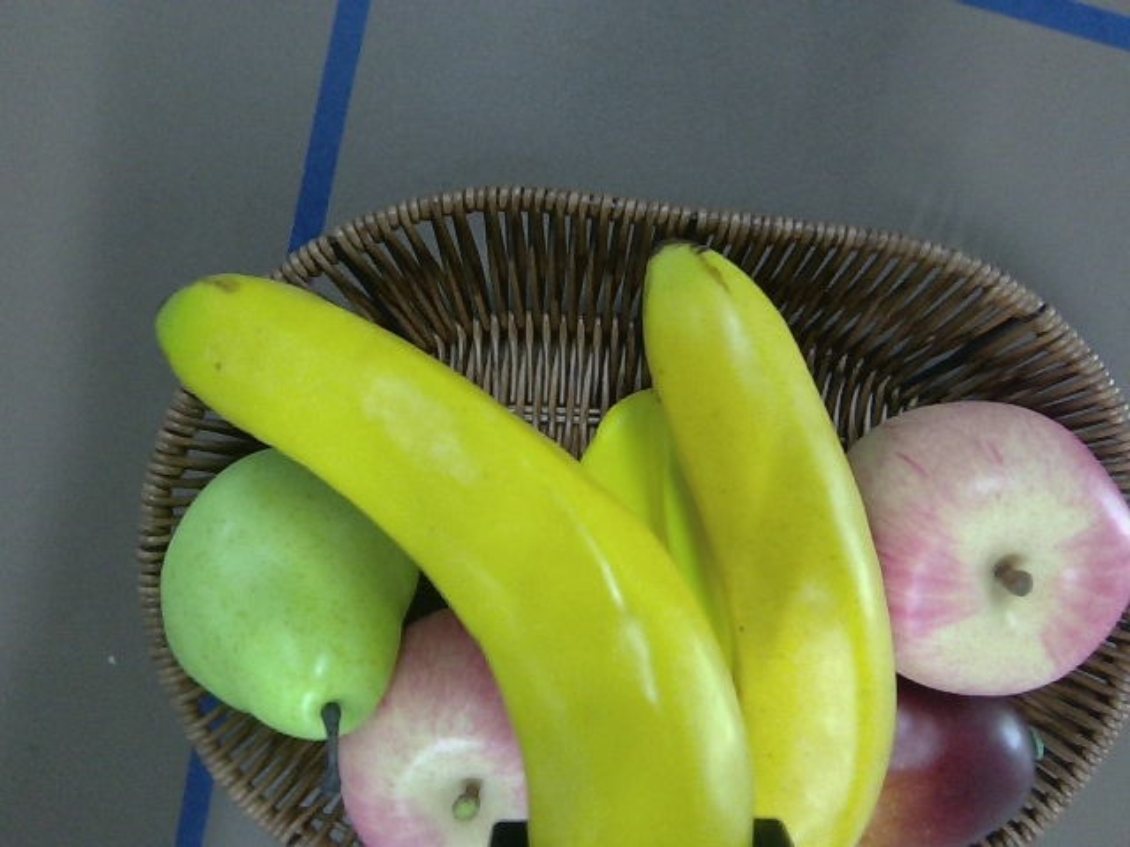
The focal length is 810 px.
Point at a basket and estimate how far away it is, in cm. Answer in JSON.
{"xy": [530, 230], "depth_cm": 24.6}
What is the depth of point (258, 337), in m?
0.172
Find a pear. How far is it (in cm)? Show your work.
Position in the image: (265, 592)
Edge pixels: (178, 526), (391, 675)
Size in pixels = sqrt((391 - 178)^2 + (675 - 526)^2) = 260 px
Physical size ≈ 7.2 cm
Distance = focal length * physical size / size in pixels = 810 * 7.2 / 260 = 22.4 cm
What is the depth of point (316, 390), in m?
0.162
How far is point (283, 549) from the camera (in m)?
0.212
